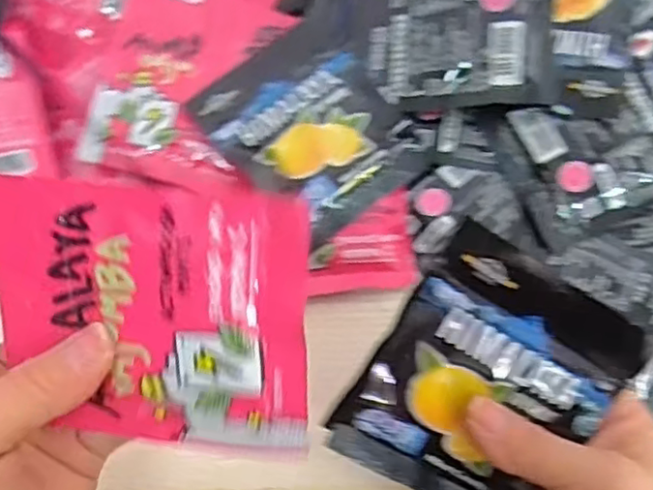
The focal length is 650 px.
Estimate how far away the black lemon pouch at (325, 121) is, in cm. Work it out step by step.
Opposite edges: (255, 52), (368, 210)
Real size ≈ 10.3 cm
Size in pixels = √((368 − 255)² + (210 − 52)²) = 194 px
Depth = focal length × real size / size in pixels = 650 × 10.3 / 194 = 34.5 cm
